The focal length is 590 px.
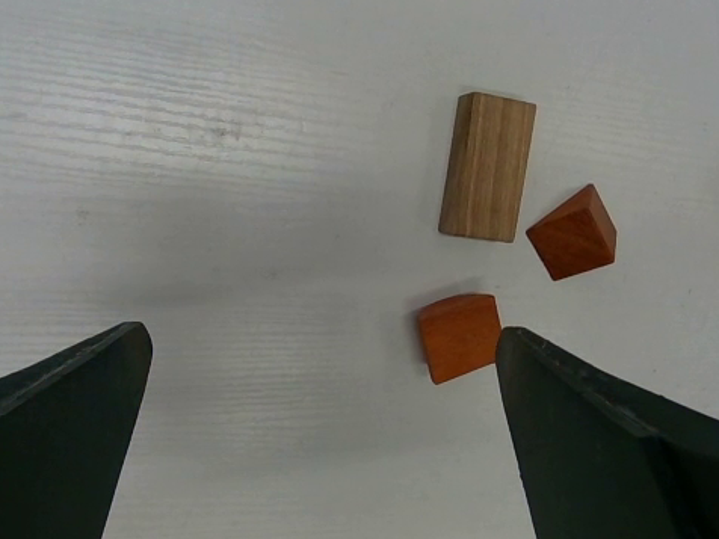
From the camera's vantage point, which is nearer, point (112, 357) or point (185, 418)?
point (112, 357)

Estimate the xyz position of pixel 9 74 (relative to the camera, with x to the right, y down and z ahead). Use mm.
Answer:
(-124, -69, 204)

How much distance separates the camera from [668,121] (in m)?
0.283

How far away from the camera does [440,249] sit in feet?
0.852

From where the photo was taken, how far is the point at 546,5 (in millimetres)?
257

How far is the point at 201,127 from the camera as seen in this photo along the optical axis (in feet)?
0.737

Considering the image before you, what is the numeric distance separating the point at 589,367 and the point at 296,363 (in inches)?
6.10

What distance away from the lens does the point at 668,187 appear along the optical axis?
0.946 feet

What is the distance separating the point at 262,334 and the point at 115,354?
115mm

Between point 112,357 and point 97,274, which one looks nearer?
point 112,357

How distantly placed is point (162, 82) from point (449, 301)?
145 millimetres

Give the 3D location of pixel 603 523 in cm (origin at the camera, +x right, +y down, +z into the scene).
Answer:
(3.8, 3.9, 9.1)

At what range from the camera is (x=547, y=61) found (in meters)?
0.261

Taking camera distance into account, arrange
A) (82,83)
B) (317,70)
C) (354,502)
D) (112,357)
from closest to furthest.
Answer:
1. (112,357)
2. (82,83)
3. (317,70)
4. (354,502)

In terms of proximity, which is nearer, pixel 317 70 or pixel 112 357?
pixel 112 357

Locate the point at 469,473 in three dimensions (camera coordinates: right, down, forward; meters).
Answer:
(0.052, 0.097, 0.280)

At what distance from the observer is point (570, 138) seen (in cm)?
27.0

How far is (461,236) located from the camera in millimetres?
250

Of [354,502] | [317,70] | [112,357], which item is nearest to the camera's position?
[112,357]

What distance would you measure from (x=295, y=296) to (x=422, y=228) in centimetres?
6.2

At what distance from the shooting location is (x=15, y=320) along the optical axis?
0.216m

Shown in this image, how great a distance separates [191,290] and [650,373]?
0.754ft

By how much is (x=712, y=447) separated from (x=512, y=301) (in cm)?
20.3
